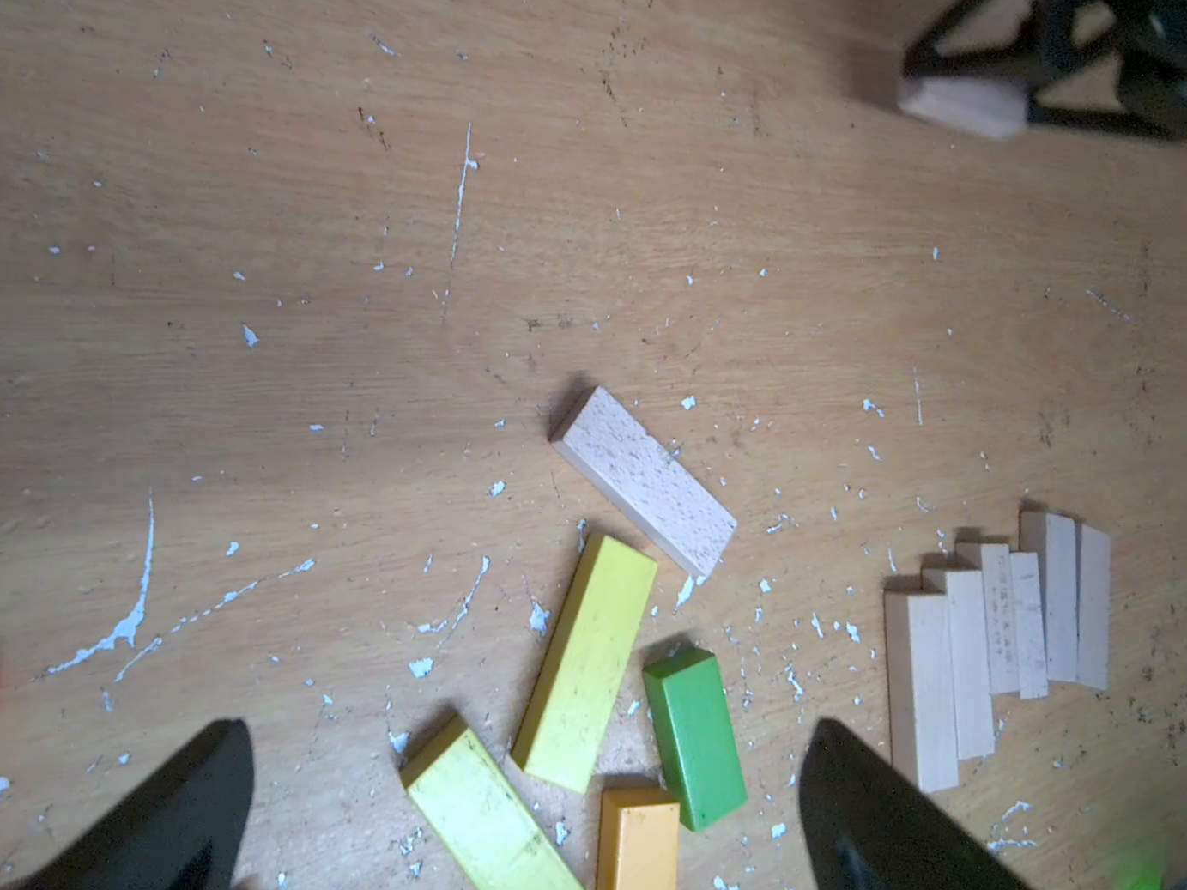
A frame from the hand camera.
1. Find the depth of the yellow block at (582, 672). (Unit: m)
0.228 m
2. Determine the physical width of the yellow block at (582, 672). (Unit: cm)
3.2 cm
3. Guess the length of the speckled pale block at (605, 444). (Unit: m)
0.091 m
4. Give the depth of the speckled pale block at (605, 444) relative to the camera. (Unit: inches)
9.5 in
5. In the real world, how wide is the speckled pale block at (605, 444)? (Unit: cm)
3.2 cm
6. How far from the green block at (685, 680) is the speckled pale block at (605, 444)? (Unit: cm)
9.9 cm
